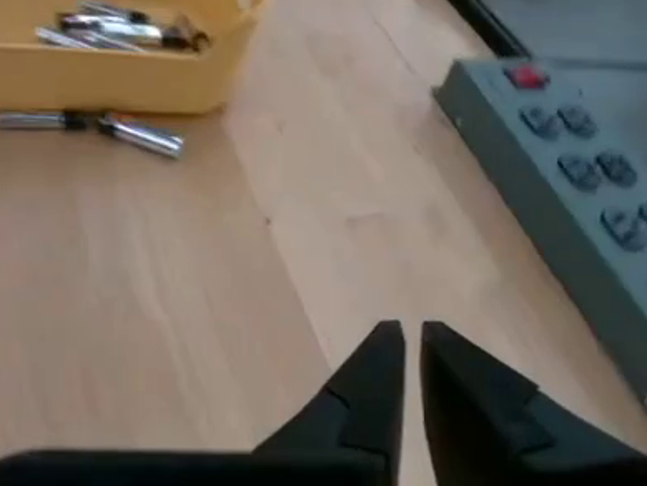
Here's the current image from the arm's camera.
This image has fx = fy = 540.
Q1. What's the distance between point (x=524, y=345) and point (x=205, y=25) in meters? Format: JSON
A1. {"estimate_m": 0.304}

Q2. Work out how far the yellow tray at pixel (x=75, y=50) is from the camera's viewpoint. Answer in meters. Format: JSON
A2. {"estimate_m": 0.278}

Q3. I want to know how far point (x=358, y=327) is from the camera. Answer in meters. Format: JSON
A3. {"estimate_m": 0.282}

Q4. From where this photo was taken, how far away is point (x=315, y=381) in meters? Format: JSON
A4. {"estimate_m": 0.257}

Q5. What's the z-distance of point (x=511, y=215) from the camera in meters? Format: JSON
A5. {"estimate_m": 0.374}

